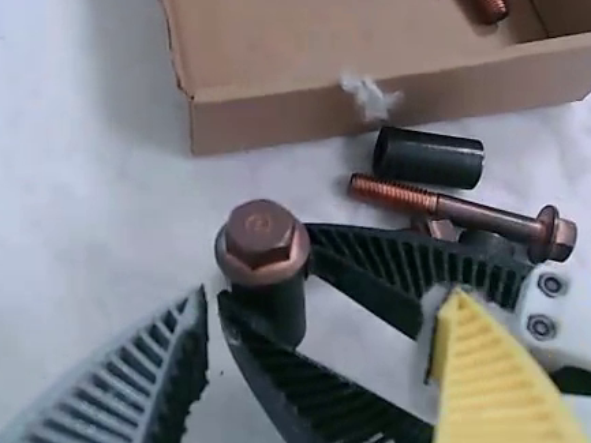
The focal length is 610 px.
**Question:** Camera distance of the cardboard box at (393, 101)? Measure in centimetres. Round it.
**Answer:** 19 cm.

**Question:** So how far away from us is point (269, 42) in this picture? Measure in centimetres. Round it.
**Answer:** 22 cm.

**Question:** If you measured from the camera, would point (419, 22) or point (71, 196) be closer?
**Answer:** Point (71, 196).

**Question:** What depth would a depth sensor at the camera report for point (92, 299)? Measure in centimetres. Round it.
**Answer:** 19 cm.

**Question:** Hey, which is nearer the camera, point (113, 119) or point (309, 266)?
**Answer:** Point (309, 266).

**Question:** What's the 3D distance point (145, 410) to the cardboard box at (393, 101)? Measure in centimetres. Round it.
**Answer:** 13 cm.

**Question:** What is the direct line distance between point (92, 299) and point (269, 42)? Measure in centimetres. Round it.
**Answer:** 11 cm.

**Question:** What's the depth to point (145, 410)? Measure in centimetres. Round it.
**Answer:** 9 cm.

